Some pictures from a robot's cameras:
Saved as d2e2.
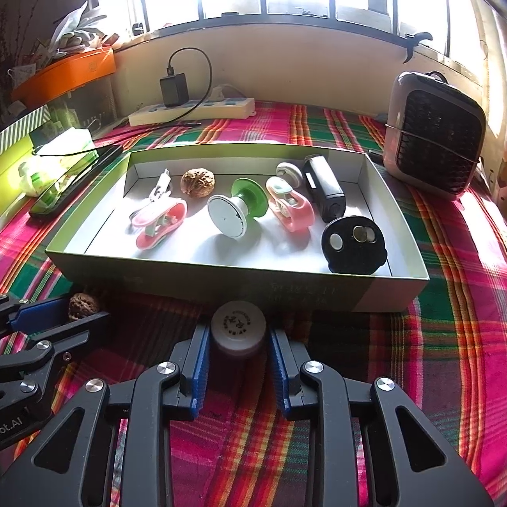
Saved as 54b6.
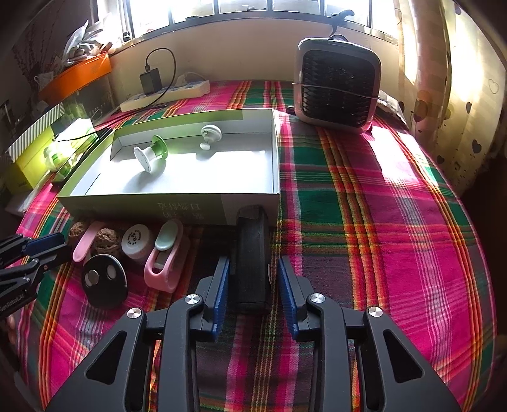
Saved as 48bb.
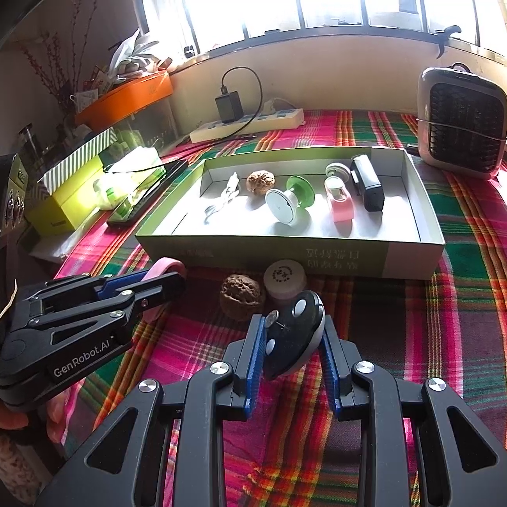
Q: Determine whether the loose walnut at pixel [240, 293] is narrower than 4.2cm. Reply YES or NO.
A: YES
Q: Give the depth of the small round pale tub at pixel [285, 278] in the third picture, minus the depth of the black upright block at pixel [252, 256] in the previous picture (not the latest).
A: 4.2cm
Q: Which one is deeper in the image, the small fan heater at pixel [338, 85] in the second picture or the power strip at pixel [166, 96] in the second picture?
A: The power strip
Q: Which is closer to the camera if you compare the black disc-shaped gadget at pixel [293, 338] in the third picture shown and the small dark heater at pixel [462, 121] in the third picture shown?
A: The black disc-shaped gadget
